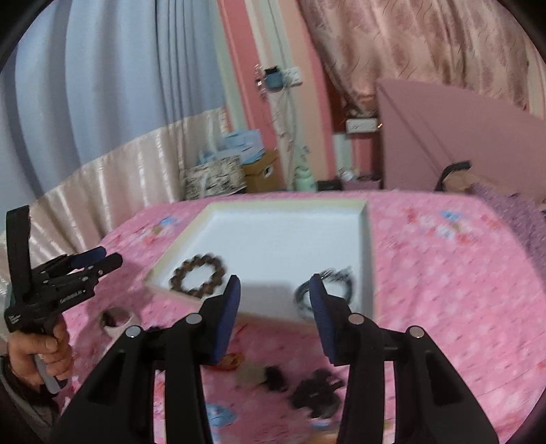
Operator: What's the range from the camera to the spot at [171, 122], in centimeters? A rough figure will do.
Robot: 62 centimeters
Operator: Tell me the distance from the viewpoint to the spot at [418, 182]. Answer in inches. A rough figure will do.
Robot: 31 inches
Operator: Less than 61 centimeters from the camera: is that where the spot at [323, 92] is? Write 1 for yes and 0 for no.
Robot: 0
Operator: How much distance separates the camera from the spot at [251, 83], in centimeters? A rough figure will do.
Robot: 89 centimeters
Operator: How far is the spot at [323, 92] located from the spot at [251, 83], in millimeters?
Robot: 360 millimeters
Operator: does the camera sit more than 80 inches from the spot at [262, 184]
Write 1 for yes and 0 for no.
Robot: 0
